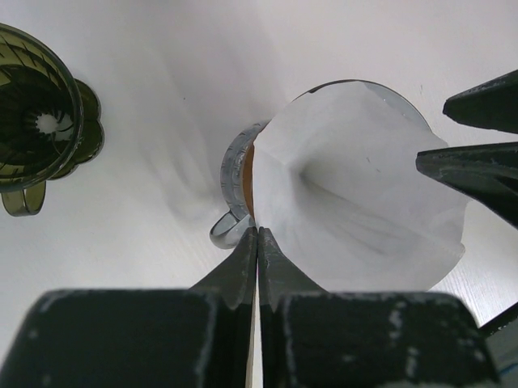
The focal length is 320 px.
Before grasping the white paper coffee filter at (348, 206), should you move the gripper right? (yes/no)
Yes
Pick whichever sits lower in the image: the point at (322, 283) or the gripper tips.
The point at (322, 283)
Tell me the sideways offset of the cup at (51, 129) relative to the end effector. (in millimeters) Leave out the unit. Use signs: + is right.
-182
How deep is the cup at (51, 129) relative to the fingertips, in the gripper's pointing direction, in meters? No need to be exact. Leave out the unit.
0.14
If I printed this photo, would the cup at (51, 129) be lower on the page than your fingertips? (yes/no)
No
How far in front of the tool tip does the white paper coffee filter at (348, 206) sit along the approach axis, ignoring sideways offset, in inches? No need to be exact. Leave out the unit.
2
